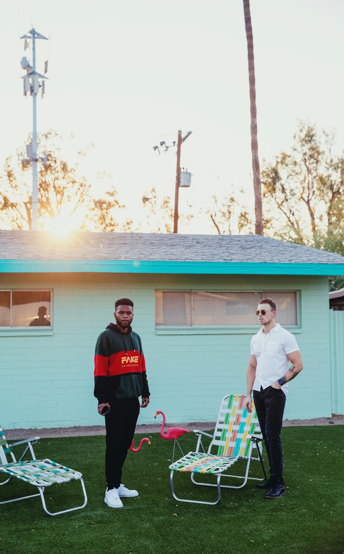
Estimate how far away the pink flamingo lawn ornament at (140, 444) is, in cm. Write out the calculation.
Endpoints: (129, 449), (148, 438)
Actual size ~ 22.3 cm
Size in pixels = sqrt((148 - 129)**2 + (449 - 438)**2) = 22 px
Focal length ~ 540 px
Distance from the camera = focal length * actual size / size in pixels = 540 * 22.3 / 22 = 547.4 cm
